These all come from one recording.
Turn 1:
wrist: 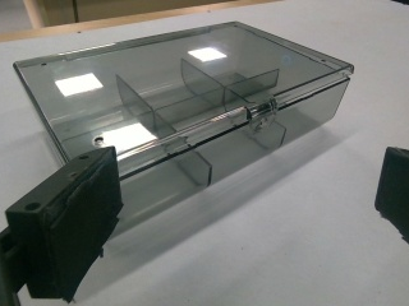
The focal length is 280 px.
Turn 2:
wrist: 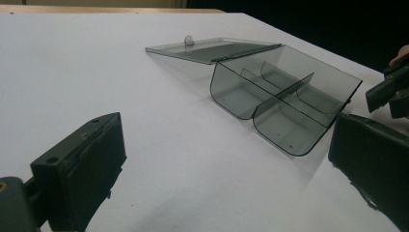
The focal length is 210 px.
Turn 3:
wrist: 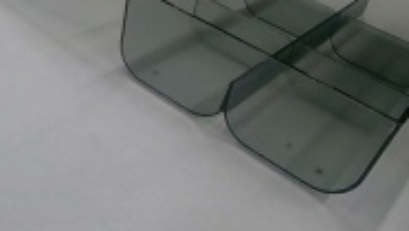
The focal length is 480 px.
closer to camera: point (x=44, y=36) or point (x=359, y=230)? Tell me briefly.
Pretty sure it's point (x=359, y=230).
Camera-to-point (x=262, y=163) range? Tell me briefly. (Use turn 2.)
0.178 meters or so.
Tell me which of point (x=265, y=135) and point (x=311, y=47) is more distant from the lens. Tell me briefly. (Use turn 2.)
It would be point (x=311, y=47).
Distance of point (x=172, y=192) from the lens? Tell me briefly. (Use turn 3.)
Roughly 0.176 meters from the viewpoint.
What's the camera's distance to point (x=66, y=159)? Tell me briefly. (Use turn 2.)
I'd estimate 0.058 meters.
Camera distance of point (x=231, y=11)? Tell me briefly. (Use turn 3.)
It's 0.306 meters away.
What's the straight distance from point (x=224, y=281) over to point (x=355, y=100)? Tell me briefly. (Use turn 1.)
Just about 0.208 meters.
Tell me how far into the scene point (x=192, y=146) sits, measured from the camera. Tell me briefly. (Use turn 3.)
0.199 meters.
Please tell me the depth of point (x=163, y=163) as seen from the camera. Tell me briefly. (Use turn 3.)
Roughly 0.186 meters.
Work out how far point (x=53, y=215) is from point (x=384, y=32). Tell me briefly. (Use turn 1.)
roughly 0.496 meters
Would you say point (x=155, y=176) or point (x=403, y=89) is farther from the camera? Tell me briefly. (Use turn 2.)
Probably point (x=403, y=89).
